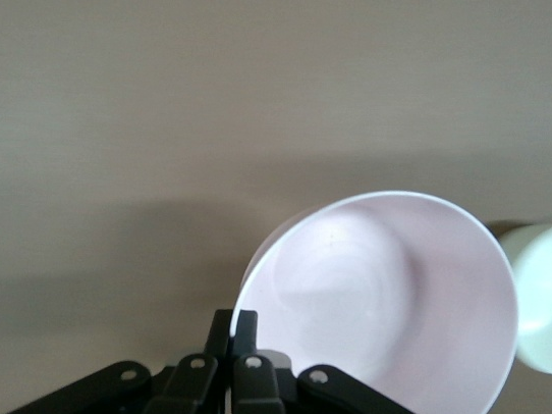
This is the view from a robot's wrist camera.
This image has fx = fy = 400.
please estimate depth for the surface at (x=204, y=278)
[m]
0.294 m
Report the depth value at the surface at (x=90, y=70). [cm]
25.8 cm
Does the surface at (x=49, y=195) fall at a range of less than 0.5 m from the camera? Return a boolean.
true
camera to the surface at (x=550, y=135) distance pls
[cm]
33.7 cm
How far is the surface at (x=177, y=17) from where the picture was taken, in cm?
26.5 cm
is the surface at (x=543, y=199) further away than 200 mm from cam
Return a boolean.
true
